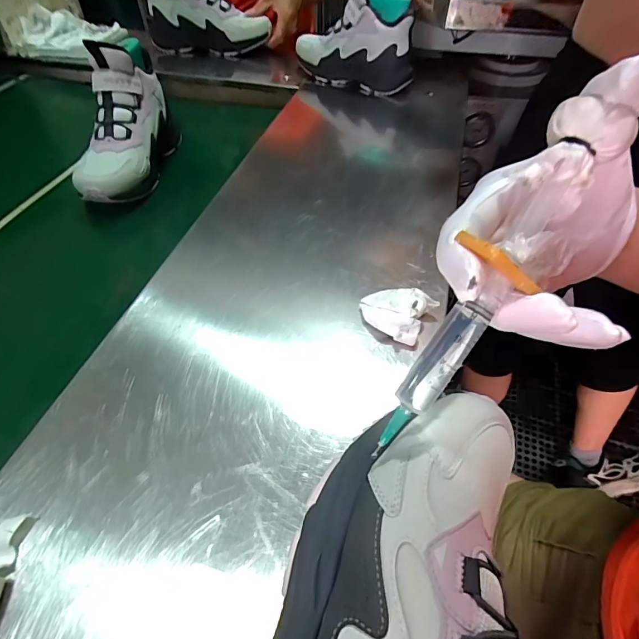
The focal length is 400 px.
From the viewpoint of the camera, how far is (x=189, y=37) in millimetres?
826

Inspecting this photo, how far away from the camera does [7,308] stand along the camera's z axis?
675 mm

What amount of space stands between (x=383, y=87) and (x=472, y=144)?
383 millimetres

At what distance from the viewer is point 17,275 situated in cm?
65.6

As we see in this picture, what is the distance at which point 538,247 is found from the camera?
172 mm

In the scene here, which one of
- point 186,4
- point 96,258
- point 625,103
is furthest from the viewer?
point 186,4

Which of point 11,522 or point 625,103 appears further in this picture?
point 11,522

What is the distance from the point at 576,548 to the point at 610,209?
13.18 inches

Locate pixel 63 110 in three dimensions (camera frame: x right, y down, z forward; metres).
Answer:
(-0.571, -0.468, 0.904)

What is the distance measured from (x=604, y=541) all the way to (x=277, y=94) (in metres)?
0.805

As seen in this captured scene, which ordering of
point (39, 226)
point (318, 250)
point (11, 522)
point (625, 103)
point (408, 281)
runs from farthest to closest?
point (39, 226), point (318, 250), point (408, 281), point (11, 522), point (625, 103)

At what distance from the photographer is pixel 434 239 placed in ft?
1.453

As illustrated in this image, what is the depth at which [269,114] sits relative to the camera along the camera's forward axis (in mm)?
792

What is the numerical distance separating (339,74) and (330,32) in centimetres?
6.5

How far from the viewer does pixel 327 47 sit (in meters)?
0.710

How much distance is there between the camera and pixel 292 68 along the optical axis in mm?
872

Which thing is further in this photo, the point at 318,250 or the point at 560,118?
the point at 318,250

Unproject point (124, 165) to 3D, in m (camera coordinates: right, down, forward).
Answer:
(-0.256, -0.202, 0.530)

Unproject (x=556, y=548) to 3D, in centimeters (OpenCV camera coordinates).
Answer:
(23.3, 22.5, 39.8)

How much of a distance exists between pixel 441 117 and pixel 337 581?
0.783m

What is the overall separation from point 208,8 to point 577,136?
0.867 m

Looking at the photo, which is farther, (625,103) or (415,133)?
(415,133)

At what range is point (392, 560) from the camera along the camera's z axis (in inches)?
6.15
